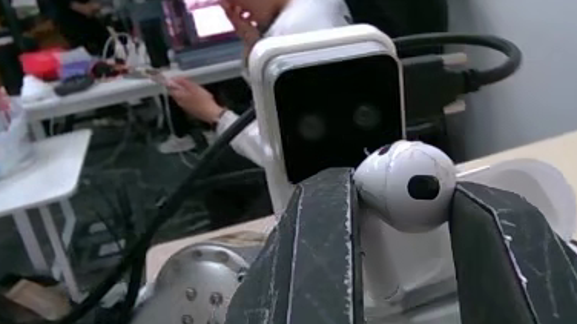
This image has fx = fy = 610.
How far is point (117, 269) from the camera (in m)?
0.250
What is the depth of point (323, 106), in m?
0.191
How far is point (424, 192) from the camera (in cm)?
9.3
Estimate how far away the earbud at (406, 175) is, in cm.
9.9
